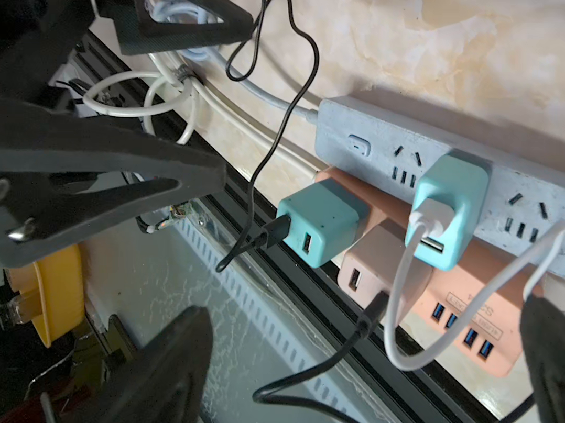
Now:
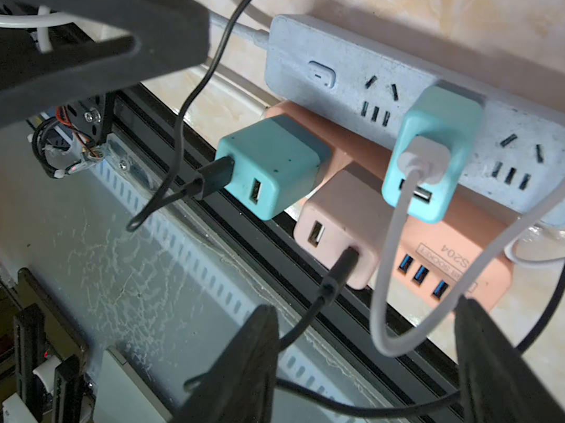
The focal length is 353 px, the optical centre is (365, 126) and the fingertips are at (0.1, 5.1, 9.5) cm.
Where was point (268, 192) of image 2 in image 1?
[317, 244]
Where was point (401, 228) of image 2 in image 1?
[428, 277]
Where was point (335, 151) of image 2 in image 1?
[372, 208]
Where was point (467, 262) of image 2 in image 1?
[492, 310]
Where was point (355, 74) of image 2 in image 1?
[386, 145]
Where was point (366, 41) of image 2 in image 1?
[394, 117]
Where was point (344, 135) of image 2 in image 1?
[379, 195]
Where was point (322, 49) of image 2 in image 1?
[358, 125]
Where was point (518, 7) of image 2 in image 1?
[518, 85]
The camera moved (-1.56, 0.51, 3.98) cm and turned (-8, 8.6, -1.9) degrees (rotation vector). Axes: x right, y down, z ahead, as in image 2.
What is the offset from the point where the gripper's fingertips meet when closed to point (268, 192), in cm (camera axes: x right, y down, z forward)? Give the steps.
Match in image 1: (317, 244)
Lens distortion: small
With the camera's turn undone = (317, 244) rotated by (8, -8.6, 1.9) degrees = (261, 192)
Parallax in x = 261 - 268 = -7 px, too small to triangulate
Depth by eye ≈ 16.5 cm
Right of the camera ≈ -4.5 cm
Down from the camera ≈ 2.9 cm
Offset = (right, down, depth) - fingertips = (-4.5, 2.9, 16.5) - (0.1, 5.1, 9.5) = (-4.6, -2.2, 7.0) cm
Between the fingers? no
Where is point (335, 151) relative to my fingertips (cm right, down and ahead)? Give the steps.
Match in image 1: (372, 208)
Lens distortion: small
With the camera's turn undone = (372, 208) rotated by (8, -8.6, 1.9) degrees = (317, 157)
Parallax in x = 317 - 335 = -18 px
Pixels from centre = 317 - 365 = -48 px
Depth = (focal length · move right - pixels from centre · move ahead) / parallax = (353 · (-1.56) - (-48) · 3.98) / (-18) = (-550.68 - (-191.04)) / (-18) = -359.64 / (-18) = 20.0 cm
Right of the camera = (x - centre x) · depth / focal length = (335 - 365) · 20.0 / 353 = -1.7 cm
Down from the camera = (y - centre y) · depth / focal length = (151 - 126) · 20.0 / 353 = 1.4 cm
Offset = (right, down, depth) - fingertips = (-1.7, 1.4, 20.0) - (0.1, 5.1, 9.5) = (-1.8, -3.7, 10.5) cm
Between the fingers? no
